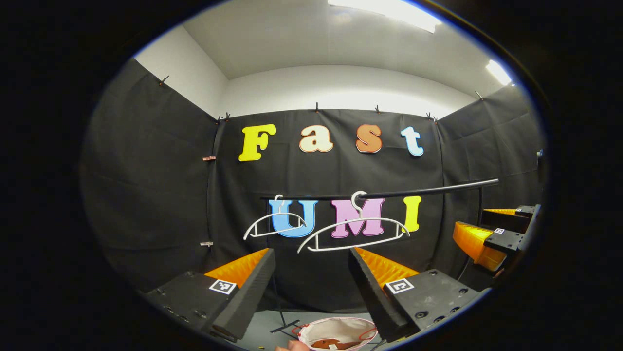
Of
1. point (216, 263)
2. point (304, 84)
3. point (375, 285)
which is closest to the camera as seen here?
point (375, 285)

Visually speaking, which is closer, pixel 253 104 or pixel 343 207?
pixel 343 207

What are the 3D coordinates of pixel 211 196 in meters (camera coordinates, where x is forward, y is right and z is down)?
(1.021, -0.772, 0.165)

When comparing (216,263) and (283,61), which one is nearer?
(216,263)

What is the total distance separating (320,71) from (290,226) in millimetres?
2350

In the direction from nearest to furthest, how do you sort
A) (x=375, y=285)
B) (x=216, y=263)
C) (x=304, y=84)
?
(x=375, y=285), (x=216, y=263), (x=304, y=84)

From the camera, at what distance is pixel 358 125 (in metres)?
1.112

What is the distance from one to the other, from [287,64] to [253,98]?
0.943 meters

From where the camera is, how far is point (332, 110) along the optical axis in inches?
46.30

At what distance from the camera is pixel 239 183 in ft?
3.557

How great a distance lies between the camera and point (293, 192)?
1055 mm

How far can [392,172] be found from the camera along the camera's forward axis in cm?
101.8

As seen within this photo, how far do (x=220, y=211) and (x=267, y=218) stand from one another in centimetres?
39.5

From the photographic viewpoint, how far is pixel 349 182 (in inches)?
41.03

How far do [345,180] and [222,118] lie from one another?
4.541ft

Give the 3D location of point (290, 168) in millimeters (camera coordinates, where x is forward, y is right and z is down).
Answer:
(1092, -143, -77)

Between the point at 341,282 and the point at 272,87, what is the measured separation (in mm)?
2643

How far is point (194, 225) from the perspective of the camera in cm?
82.4

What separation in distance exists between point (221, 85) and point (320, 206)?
9.279 feet

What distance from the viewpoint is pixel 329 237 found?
37.20 inches

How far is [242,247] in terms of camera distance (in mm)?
983

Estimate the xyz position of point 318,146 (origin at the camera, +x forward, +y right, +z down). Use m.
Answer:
(1.114, 0.052, -0.257)

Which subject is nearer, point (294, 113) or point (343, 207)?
point (343, 207)
